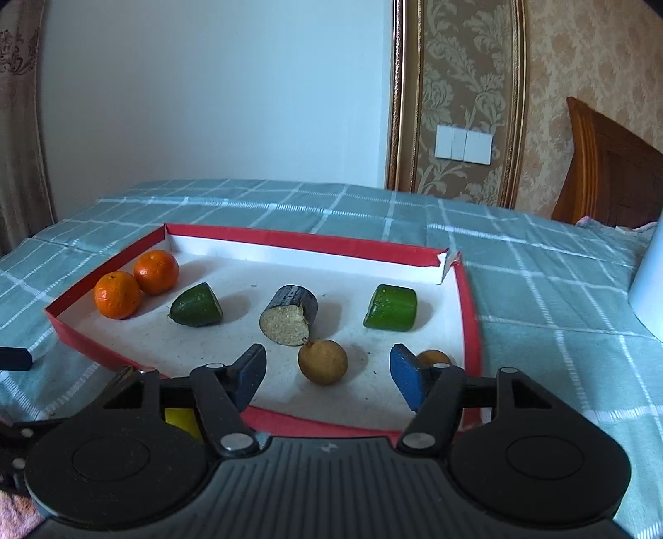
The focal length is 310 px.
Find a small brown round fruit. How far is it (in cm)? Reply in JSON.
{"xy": [321, 358], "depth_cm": 17.1}
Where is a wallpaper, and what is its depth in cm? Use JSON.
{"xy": [466, 34], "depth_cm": 57.0}
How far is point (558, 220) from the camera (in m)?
0.83
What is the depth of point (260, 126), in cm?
77.8
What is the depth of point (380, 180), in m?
0.81
